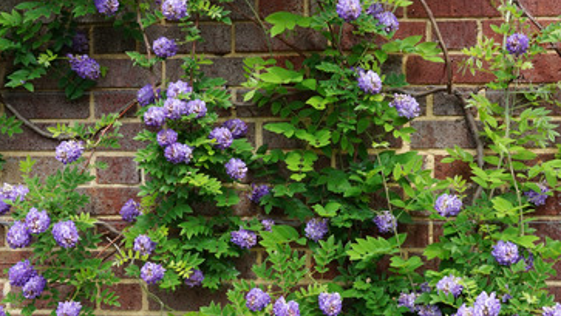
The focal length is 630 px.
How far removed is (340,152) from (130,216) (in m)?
0.70

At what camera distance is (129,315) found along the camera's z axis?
215 centimetres

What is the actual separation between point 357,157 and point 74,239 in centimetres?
90

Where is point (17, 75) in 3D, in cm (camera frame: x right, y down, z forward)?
(-84, -26, 204)

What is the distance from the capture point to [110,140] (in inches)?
80.1

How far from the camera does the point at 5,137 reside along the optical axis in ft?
7.10

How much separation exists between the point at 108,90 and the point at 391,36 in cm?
95

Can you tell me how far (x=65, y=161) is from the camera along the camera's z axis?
193 cm

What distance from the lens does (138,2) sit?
6.71 ft

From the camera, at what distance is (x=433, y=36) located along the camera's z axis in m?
2.02

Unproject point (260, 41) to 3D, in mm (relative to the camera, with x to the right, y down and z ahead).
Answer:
(-65, -385, 2079)

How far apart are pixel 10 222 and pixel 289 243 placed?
0.93 meters

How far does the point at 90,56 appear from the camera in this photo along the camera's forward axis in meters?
2.13

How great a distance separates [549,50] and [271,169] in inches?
38.0

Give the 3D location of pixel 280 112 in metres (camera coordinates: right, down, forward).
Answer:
(0.00, -0.15, 2.01)

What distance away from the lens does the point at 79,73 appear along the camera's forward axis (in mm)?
2073

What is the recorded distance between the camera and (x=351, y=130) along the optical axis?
2.00m

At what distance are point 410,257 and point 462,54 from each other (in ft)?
2.18
